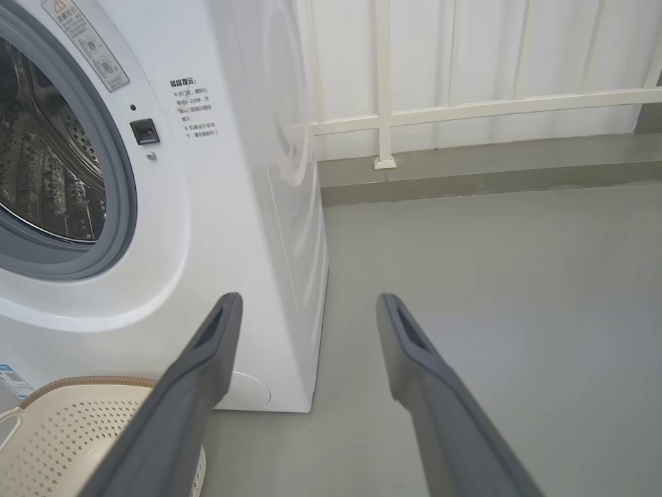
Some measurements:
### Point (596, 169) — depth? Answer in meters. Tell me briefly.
Looks like 0.987 metres.

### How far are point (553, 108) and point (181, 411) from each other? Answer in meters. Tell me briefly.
Somewhere around 1.283 metres.

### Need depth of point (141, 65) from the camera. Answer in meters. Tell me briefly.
It's about 0.254 metres away.

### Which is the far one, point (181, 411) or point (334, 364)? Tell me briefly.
Point (334, 364) is further.

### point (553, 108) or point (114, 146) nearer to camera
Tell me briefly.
Point (114, 146).

